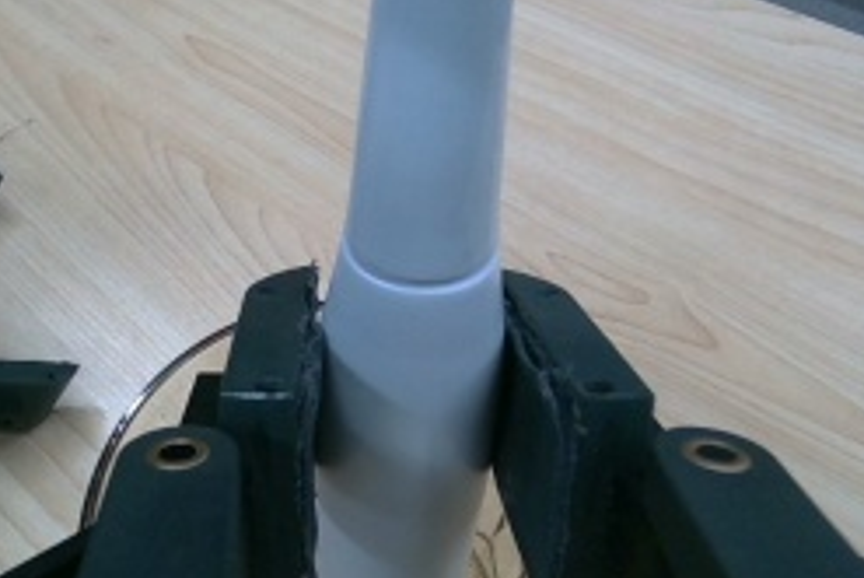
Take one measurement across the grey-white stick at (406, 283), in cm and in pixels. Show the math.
Real size: about 1.9 cm
Opposite edges: (331, 280), (503, 287)
Size in the image = sqrt((503 - 331)^2 + (287 - 280)^2) = 172 px
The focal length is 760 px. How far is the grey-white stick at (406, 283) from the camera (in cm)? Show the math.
Distance from the camera = focal length * real size / size in the image = 760 * 1.9 / 172 = 8.4 cm
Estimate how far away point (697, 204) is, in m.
0.277
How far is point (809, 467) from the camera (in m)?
0.218
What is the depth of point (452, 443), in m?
0.090
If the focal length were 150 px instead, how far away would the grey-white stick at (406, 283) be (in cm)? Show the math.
Distance from the camera = focal length * real size / size in the image = 150 * 1.9 / 172 = 1.7 cm
